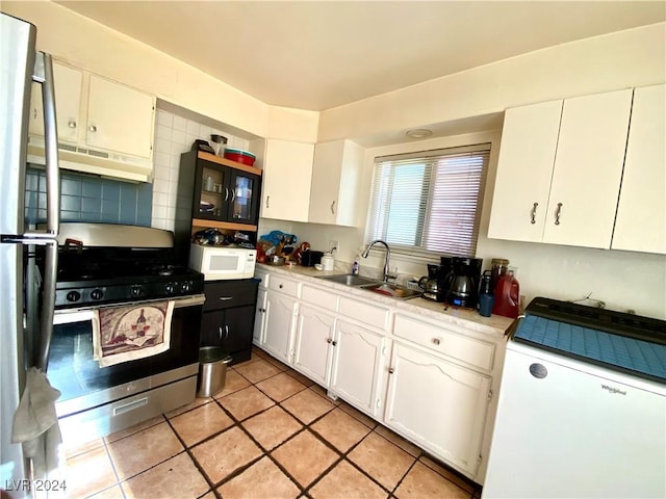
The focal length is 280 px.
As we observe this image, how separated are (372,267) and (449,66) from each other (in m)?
1.60

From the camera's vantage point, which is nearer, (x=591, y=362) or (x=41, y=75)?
(x=41, y=75)

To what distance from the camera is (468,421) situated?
143 cm

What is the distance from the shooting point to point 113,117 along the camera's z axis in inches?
68.7

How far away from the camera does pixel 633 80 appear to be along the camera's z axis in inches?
51.9

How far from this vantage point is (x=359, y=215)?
269 centimetres

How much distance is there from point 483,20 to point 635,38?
2.33ft

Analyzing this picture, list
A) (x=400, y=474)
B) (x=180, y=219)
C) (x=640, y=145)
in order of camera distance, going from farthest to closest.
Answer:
(x=180, y=219) > (x=400, y=474) > (x=640, y=145)

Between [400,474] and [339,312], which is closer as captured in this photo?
[400,474]

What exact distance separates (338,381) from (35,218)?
2.22m

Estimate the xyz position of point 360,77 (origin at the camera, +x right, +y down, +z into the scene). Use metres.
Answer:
(0.20, -1.24, 1.99)

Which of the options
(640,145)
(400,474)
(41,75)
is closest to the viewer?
(41,75)

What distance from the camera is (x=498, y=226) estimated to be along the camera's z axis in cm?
163

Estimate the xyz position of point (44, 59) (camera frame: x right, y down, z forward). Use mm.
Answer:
(-805, -530, 771)

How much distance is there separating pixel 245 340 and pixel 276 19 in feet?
7.51

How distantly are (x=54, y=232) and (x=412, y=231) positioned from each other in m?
2.17

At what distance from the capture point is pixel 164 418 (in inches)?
67.2

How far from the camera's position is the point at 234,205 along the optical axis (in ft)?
8.12

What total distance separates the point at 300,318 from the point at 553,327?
1.64 metres

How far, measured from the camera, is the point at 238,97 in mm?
2402

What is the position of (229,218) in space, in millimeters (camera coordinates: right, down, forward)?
(-909, -269, 2426)

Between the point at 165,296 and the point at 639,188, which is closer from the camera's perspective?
the point at 639,188

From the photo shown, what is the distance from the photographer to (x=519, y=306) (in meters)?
1.66
